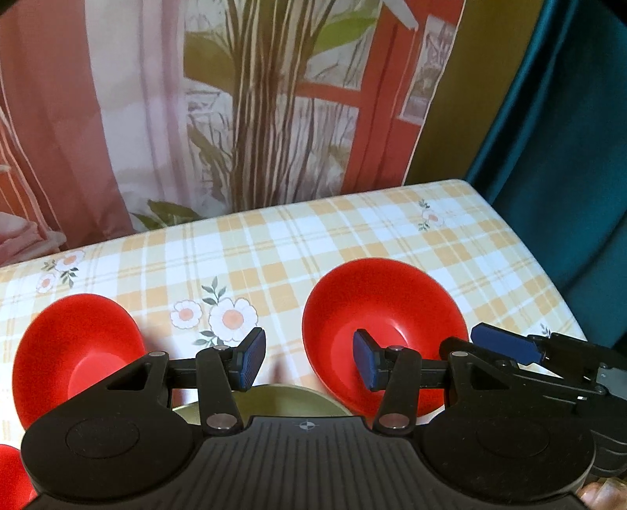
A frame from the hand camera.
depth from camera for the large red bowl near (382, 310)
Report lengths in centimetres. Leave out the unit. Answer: 24.5
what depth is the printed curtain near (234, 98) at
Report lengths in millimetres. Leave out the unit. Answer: 277
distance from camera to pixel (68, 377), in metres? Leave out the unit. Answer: 0.166
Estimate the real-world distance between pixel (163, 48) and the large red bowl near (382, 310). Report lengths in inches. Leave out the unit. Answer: 13.0
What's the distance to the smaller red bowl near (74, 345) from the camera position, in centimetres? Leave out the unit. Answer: 17.4
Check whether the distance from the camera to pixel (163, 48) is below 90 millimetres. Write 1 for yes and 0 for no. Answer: 0
